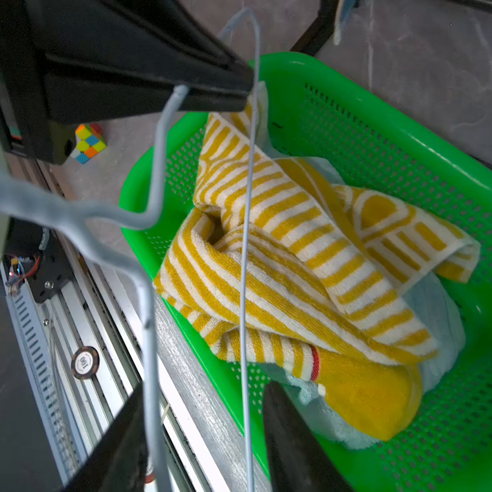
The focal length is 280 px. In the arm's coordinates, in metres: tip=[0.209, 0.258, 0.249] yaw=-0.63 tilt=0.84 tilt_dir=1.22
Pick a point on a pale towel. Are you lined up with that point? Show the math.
Pale towel: at (435, 297)
Spot straight below the gripper: (262, 366)
Gap right in the image ≈ 0.159 m
Gap up in the image ≈ 0.057 m
Image right, in the arm's axes = (cos(yaw), sin(yaw)) = (cos(-0.63), sin(-0.63)) = (0.808, -0.589)
Image up, in the arm's axes = (-sin(yaw), cos(yaw)) = (0.589, 0.808)
Move = gap right × image right + gap up × image up = 0.159 × (0.808, -0.589) + 0.057 × (0.589, 0.808) = (0.162, -0.048) m
Goal = tip + move = (0.209, 0.258) + (0.162, -0.048) = (0.371, 0.210) m
Length of the move = √(0.162² + (-0.048)²) = 0.169 m
Lined up (within 0.02 m)? 0.169 ≥ 0.02, so no
